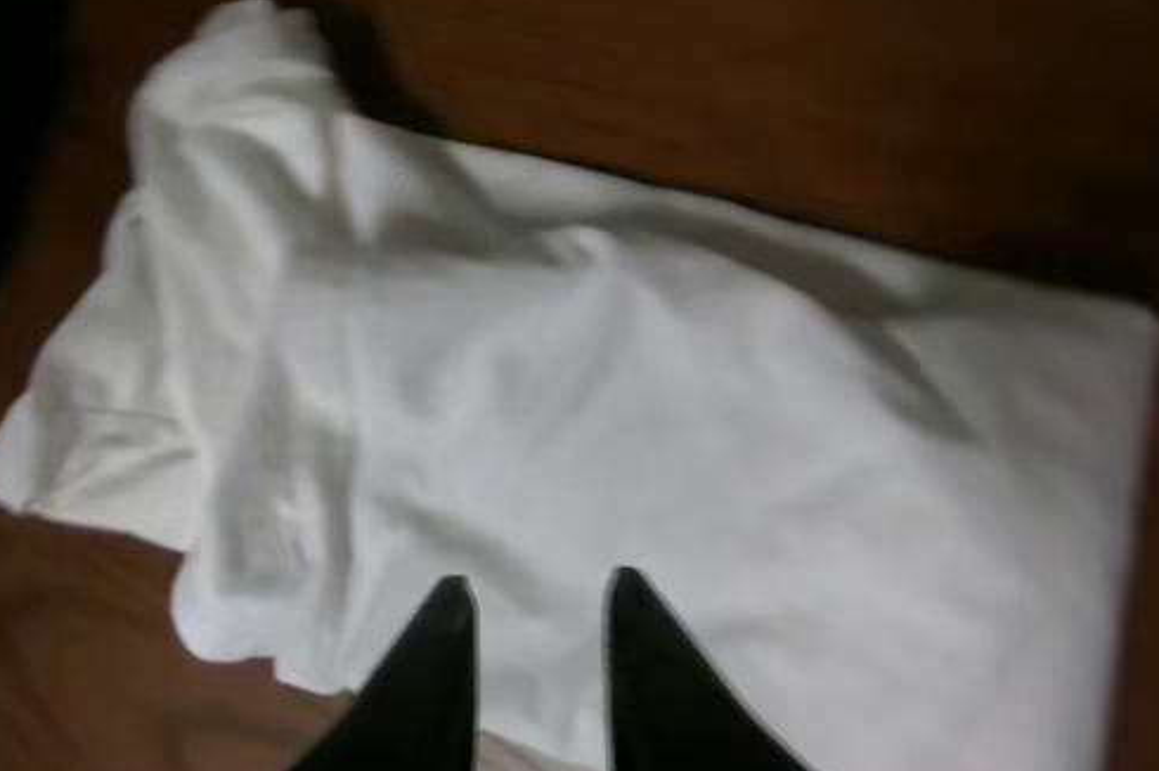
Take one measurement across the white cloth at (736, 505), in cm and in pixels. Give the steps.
Physical size ≈ 36.4 cm
Endpoints: (99, 282), (1112, 637)
Size in pixels = √((1112 − 99)² + (637 − 282)²) = 1073 px
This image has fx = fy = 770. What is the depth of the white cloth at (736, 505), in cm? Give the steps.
Distance = focal length × physical size ÷ size in pixels = 770 × 36.4 ÷ 1073 = 26.1 cm
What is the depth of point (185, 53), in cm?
27.7
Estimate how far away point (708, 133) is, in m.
0.254
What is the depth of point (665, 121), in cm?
25.9
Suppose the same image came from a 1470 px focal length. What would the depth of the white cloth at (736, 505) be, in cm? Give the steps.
Distance = focal length × physical size ÷ size in pixels = 1470 × 36.4 ÷ 1073 = 49.9 cm
